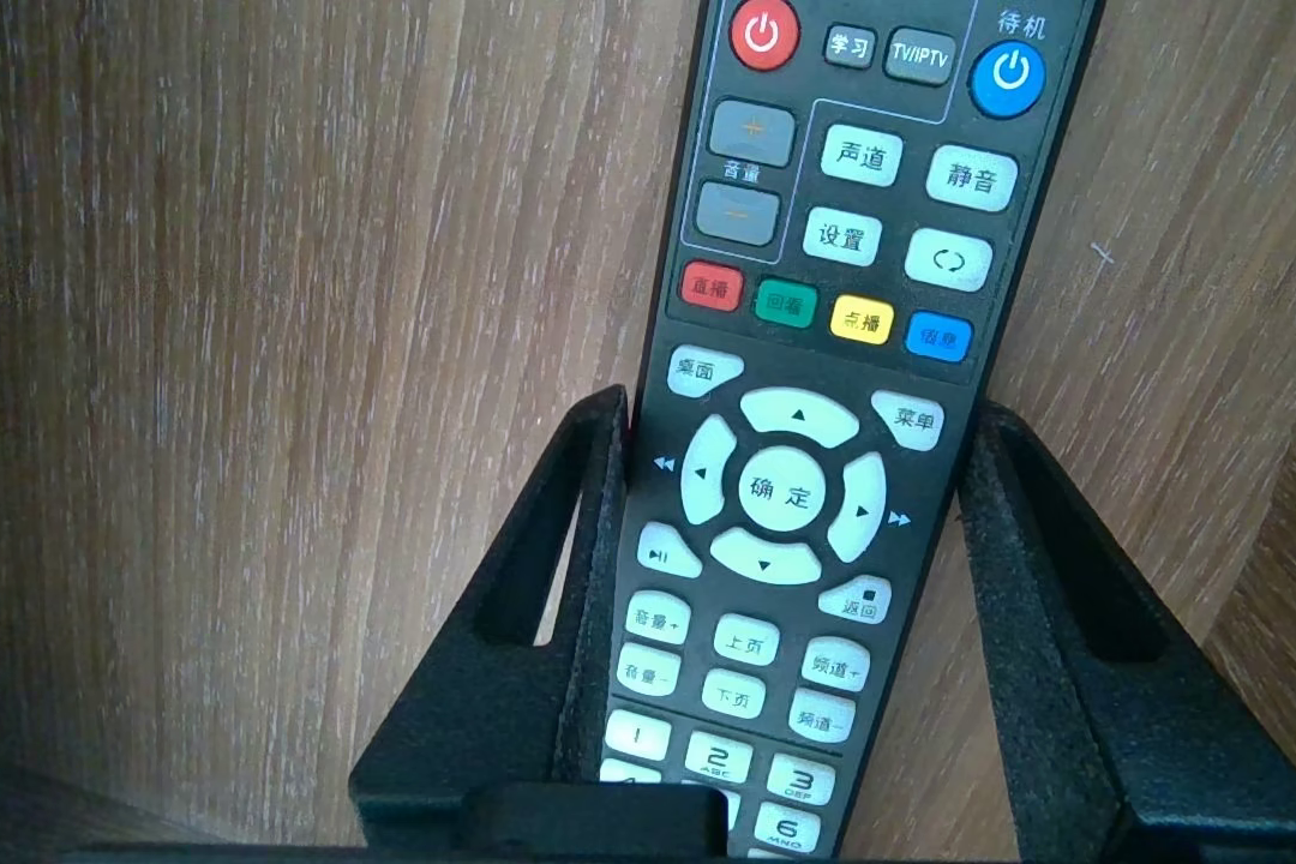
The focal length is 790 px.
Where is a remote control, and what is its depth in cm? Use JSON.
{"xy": [875, 106], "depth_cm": 9.5}
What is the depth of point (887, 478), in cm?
11.0
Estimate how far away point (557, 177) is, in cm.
12.3
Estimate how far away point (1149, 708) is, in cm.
6.9
